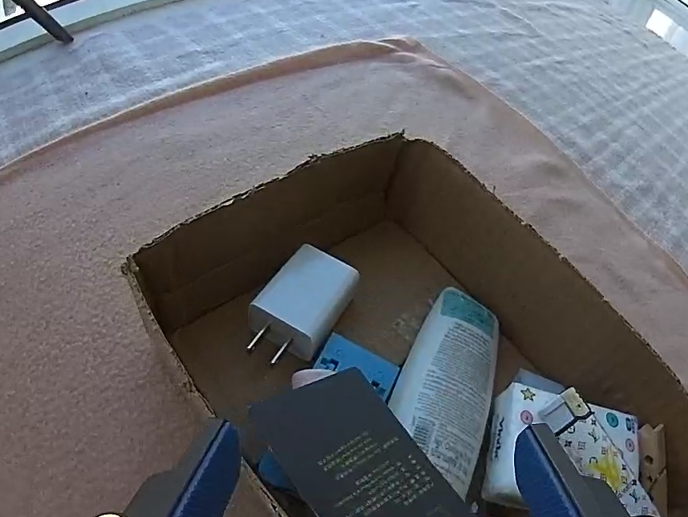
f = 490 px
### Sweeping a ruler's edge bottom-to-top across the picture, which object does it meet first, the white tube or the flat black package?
The flat black package

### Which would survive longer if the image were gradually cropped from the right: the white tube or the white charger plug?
The white charger plug

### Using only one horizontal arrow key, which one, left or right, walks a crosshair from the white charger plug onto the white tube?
Right

